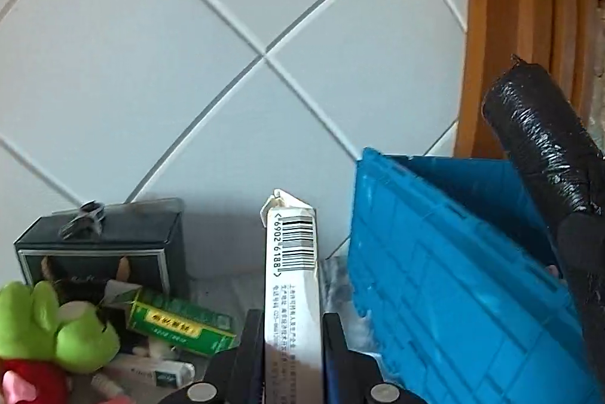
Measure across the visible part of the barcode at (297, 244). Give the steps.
True size ≈ 1.6 cm
Edge pixels: (297, 216), (297, 270)
Apparent size = 270 − 216 = 54 px
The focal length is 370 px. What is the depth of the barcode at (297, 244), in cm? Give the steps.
Depth = focal length × true size ÷ apparent size = 370 × 1.6 ÷ 54 = 11.0 cm
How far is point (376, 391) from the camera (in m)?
0.07
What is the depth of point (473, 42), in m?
0.62
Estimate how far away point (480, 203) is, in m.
0.57
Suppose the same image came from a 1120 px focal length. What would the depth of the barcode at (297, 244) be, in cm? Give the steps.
Depth = focal length × true size ÷ apparent size = 1120 × 1.6 ÷ 54 = 33.2 cm
